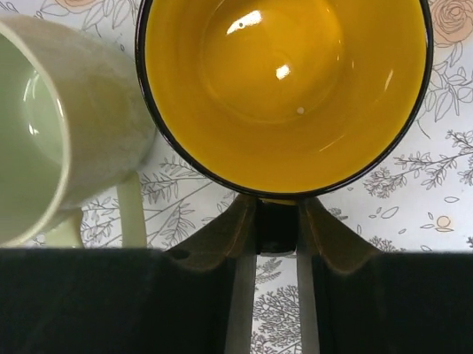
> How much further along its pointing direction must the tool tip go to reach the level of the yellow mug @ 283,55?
4.9 centimeters
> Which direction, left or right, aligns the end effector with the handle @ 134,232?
left
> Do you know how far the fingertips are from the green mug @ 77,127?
7.9 centimeters
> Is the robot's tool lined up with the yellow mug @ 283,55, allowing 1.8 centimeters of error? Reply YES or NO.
NO
